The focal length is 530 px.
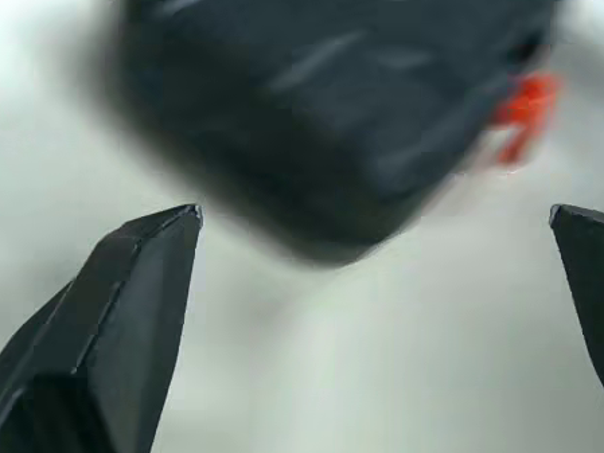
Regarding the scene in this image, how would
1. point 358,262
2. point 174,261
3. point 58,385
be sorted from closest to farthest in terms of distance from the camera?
point 58,385 < point 174,261 < point 358,262

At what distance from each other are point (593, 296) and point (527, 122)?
0.165 meters

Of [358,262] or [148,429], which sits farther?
[358,262]

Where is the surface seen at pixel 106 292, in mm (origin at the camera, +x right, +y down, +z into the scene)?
(-24, 8, 69)

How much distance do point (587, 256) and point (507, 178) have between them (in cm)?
15.2

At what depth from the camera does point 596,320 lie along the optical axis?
0.277 feet

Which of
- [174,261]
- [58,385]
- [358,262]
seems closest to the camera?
[58,385]

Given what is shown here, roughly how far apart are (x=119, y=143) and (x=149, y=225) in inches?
4.36

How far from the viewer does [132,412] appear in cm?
7.1

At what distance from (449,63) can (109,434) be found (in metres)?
0.164

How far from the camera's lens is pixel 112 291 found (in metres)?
0.069

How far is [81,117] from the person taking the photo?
185 millimetres

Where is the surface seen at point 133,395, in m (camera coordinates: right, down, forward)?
(-0.022, 0.022, 0.072)

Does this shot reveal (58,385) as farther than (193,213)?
No

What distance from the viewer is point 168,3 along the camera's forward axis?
163 mm

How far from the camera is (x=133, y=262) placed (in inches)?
2.87

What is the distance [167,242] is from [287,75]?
0.296 ft

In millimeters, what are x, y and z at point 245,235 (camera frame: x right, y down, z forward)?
(-19, 3, 185)

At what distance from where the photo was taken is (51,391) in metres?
0.061

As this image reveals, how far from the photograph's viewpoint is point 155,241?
80 millimetres

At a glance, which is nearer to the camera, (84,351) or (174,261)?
(84,351)

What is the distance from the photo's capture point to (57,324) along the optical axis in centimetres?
6.6
